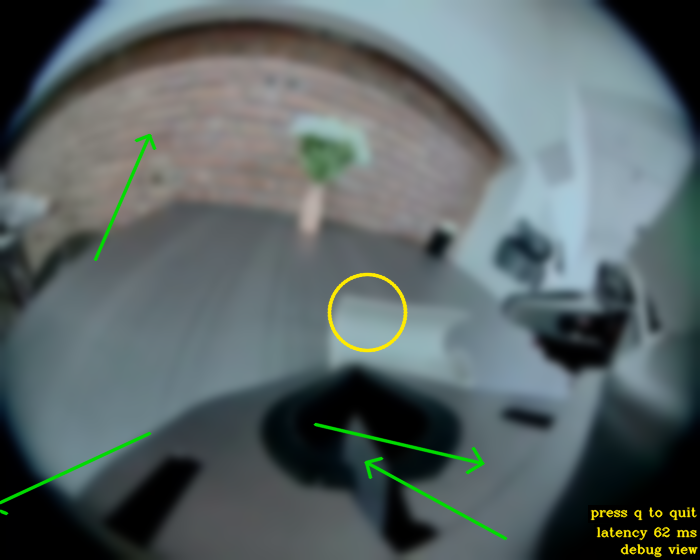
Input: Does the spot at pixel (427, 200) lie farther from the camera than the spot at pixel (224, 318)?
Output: yes
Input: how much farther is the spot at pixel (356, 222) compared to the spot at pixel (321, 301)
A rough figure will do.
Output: It's 43 centimeters deeper.
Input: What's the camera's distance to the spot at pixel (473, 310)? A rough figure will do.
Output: Estimated at 35 centimeters.
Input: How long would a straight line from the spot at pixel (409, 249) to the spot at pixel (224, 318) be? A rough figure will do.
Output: 61 centimeters
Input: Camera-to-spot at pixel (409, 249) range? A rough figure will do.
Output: Somewhere near 61 centimeters.
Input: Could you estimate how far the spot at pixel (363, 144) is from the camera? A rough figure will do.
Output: The spot at pixel (363, 144) sits about 30 centimeters away.
